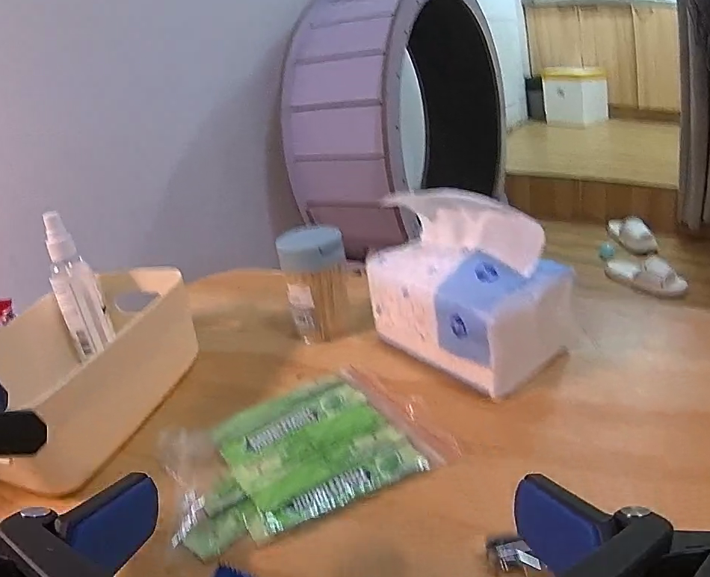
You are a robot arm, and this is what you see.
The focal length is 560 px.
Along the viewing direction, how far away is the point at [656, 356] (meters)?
The depth is 0.326 meters.
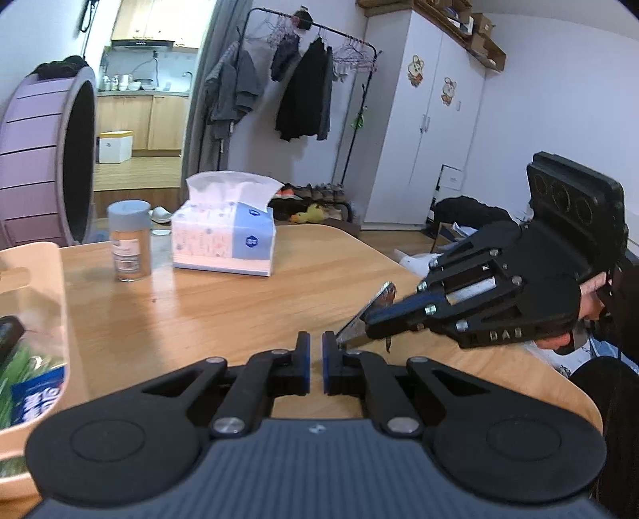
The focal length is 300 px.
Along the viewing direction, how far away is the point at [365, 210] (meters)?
The depth is 2.117 meters.
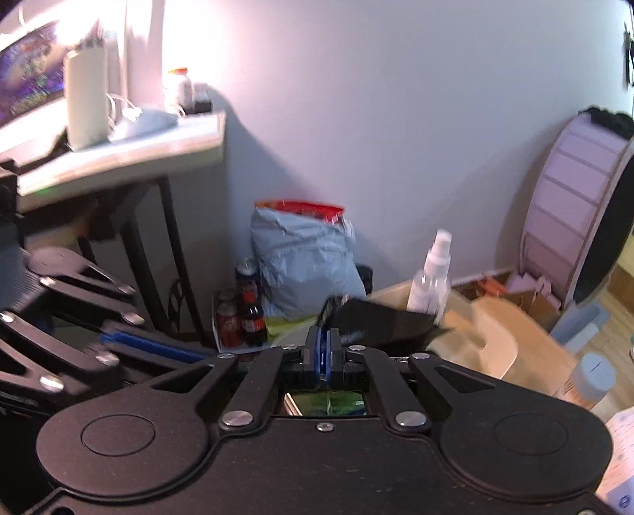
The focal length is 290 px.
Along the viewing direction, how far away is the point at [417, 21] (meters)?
The depth is 0.546 meters.
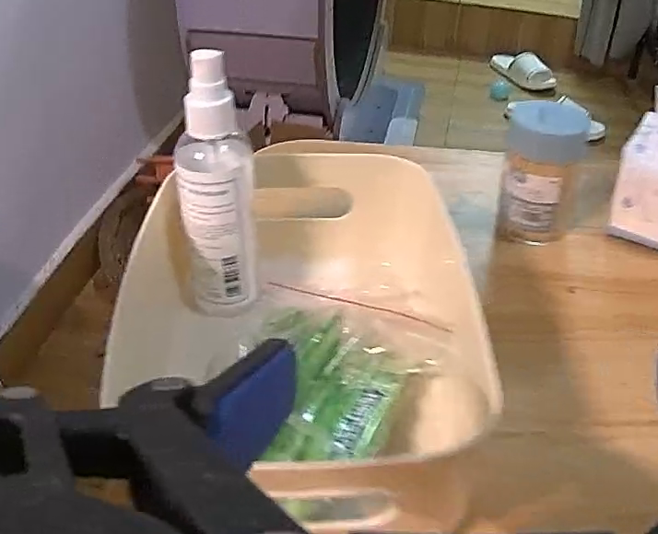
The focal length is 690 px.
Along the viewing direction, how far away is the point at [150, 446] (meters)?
The depth is 0.086 meters.
